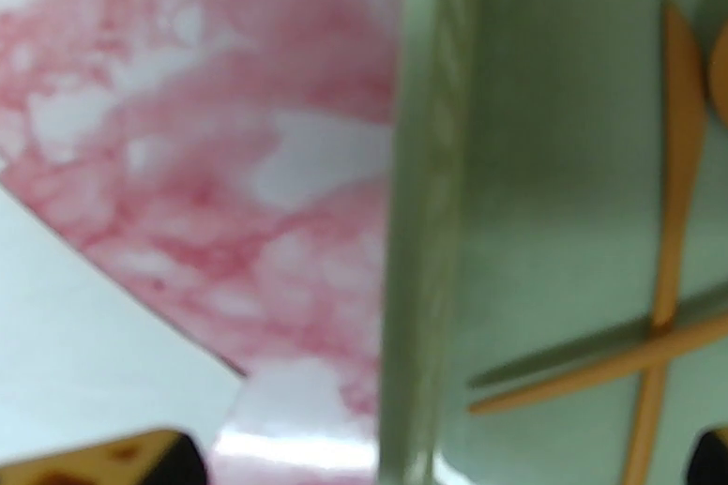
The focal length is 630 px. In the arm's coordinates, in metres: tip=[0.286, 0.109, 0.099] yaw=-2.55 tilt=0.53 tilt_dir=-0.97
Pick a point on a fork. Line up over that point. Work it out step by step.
Fork: pixel (709, 325)
Spot straight below the gripper: (458, 344)
Error right in the image: about 0.078 m
Error up in the image: about 0.005 m
Image right, in the arm's axes = (cos(yaw), sin(yaw)) = (cos(-2.55), sin(-2.55)) = (-0.830, -0.558)
Image up, in the arm's axes = (-sin(yaw), cos(yaw)) = (0.558, -0.830)
Move = error right * image right + error up * image up = 0.078 * (-0.830, -0.558) + 0.005 * (0.558, -0.830) = (-0.062, -0.048) m
Target = tip + move = (0.286, 0.109) + (-0.062, -0.048) = (0.224, 0.061) m
Length of the move = sqrt((-0.062)^2 + (-0.048)^2) = 0.078 m
Lined up before the move (within 0.02 m)? 0.078 >= 0.02, so no
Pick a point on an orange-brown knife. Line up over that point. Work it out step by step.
Orange-brown knife: pixel (682, 138)
Spot straight below the gripper: (458, 344)
Error right in the image: about 0.068 m
Error up in the image: about 0.064 m
Image right, in the arm's axes = (cos(yaw), sin(yaw)) = (cos(-2.55), sin(-2.55)) = (-0.830, -0.558)
Image up, in the arm's axes = (-sin(yaw), cos(yaw)) = (0.558, -0.830)
Move = error right * image right + error up * image up = 0.068 * (-0.830, -0.558) + 0.064 * (0.558, -0.830) = (-0.021, -0.091) m
Target = tip + move = (0.286, 0.109) + (-0.021, -0.091) = (0.265, 0.018) m
Length of the move = sqrt((-0.021)^2 + (-0.091)^2) = 0.093 m
Lined up before the move (within 0.02 m)? 0.093 >= 0.02, so no
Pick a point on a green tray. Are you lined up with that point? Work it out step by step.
Green tray: pixel (410, 186)
Spot straight below the gripper: (458, 344)
Error right in the image: about -0.009 m
Error up in the image: about 0.047 m
Image right, in the arm's axes = (cos(yaw), sin(yaw)) = (cos(-2.55), sin(-2.55)) = (-0.830, -0.558)
Image up, in the arm's axes = (-sin(yaw), cos(yaw)) = (0.558, -0.830)
Move = error right * image right + error up * image up = -0.009 * (-0.830, -0.558) + 0.047 * (0.558, -0.830) = (0.034, -0.034) m
Target = tip + move = (0.286, 0.109) + (0.034, -0.034) = (0.320, 0.075) m
Length of the move = sqrt(0.034^2 + (-0.034)^2) = 0.048 m
Lined up (within 0.02 m)? 0.048 >= 0.02, so no
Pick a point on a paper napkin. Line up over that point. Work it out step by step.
Paper napkin: pixel (5, 298)
Spot straight below the gripper: (458, 344)
Error right in the image: about -0.175 m
Error up in the image: about 0.005 m
Image right, in the arm's axes = (cos(yaw), sin(yaw)) = (cos(-2.55), sin(-2.55)) = (-0.830, -0.558)
Image up, in the arm's axes = (-sin(yaw), cos(yaw)) = (0.558, -0.830)
Move = error right * image right + error up * image up = -0.175 * (-0.830, -0.558) + 0.005 * (0.558, -0.830) = (0.148, 0.093) m
Target = tip + move = (0.286, 0.109) + (0.148, 0.093) = (0.434, 0.202) m
Length of the move = sqrt(0.148^2 + 0.093^2) = 0.175 m
Lined up before the move (within 0.02 m)? 0.175 >= 0.02, so no
